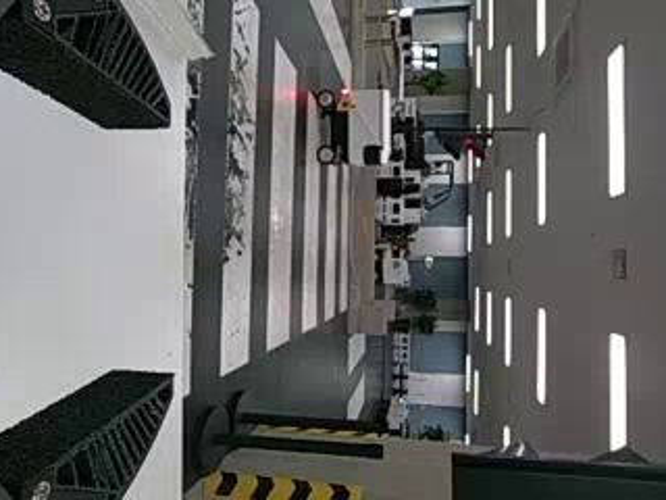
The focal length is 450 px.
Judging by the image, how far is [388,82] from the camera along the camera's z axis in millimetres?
9850

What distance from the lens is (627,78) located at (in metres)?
3.634

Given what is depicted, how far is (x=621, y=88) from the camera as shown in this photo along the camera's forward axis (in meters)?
3.719

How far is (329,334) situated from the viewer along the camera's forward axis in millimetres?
5278

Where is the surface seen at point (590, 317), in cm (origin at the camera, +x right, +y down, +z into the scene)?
(249.1, 65.7, 432.3)

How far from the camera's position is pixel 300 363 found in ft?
13.277

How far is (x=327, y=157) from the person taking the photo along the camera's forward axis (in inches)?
178.14

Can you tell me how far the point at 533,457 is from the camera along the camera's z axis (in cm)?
154.0

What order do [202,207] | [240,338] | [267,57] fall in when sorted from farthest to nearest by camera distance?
[267,57] → [240,338] → [202,207]

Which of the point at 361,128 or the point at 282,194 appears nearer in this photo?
the point at 282,194

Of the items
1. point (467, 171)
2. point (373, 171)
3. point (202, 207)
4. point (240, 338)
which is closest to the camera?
point (202, 207)

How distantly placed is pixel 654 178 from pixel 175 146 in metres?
3.619

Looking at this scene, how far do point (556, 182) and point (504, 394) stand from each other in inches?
174.18

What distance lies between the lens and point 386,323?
264.45 inches

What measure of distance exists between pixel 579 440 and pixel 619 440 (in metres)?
0.990

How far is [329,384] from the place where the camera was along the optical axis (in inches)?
210.01

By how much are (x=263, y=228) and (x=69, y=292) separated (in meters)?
2.666

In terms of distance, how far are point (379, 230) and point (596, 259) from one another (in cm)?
570.5

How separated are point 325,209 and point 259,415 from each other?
275.2cm

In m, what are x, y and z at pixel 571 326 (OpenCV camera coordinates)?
(2.592, 0.828, 4.858)

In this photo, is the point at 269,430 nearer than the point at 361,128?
Yes

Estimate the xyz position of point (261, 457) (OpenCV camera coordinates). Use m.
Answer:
(-0.400, 1.155, 2.521)

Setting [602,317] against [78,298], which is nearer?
[78,298]
